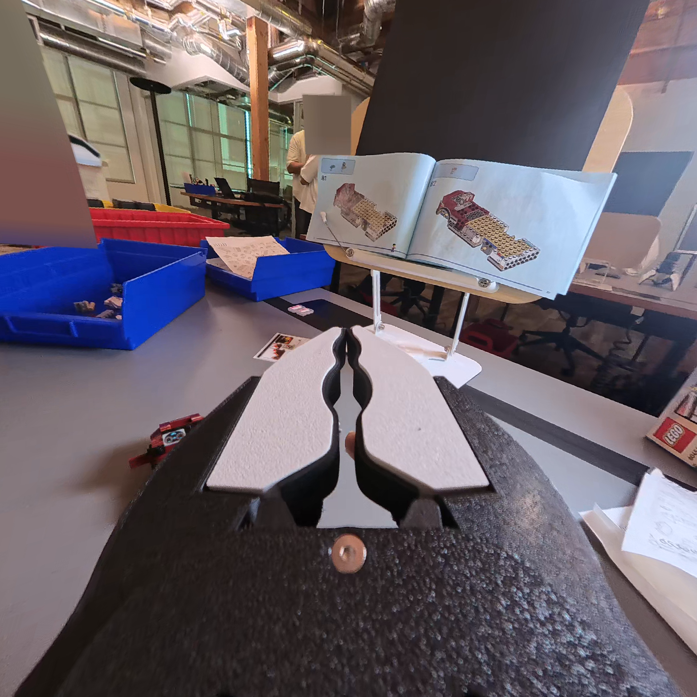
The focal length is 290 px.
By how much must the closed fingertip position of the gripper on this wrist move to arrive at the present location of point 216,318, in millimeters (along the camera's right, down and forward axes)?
(-250, -48, 409)

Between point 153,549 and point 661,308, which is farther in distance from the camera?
point 661,308

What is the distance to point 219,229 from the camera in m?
0.828

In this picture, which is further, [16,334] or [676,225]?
[676,225]

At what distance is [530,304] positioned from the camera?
12.297ft

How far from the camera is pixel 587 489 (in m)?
0.289

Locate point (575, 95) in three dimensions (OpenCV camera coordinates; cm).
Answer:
(23.8, -26.5, 30.6)

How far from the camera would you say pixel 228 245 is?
743 mm

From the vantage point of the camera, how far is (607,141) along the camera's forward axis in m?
0.297

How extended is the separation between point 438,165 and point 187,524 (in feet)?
1.417

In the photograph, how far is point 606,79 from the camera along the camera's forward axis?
29.4cm

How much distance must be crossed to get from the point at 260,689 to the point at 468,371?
0.480 m

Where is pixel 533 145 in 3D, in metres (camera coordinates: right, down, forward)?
(0.205, -0.225, 0.324)

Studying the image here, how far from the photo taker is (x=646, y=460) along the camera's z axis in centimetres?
33.7

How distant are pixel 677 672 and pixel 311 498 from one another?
276 mm

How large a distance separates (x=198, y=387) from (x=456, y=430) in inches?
14.22

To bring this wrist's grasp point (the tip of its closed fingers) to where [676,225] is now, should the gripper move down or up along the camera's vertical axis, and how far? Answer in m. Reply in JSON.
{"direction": "up", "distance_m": 1.026}

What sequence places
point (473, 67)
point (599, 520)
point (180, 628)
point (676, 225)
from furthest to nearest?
point (676, 225) → point (473, 67) → point (599, 520) → point (180, 628)

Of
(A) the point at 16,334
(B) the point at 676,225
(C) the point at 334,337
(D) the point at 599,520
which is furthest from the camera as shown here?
(B) the point at 676,225

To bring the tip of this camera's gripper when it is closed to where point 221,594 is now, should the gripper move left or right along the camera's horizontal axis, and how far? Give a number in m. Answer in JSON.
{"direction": "left", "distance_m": 0.019}

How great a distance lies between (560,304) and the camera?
55.27 inches

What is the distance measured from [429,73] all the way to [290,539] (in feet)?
1.703

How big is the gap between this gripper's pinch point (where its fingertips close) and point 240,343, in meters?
0.380

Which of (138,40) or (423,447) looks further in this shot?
(138,40)

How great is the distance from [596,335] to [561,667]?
3781mm

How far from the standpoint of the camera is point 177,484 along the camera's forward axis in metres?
0.064

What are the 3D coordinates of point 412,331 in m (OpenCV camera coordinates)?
(0.134, -0.036, 0.607)
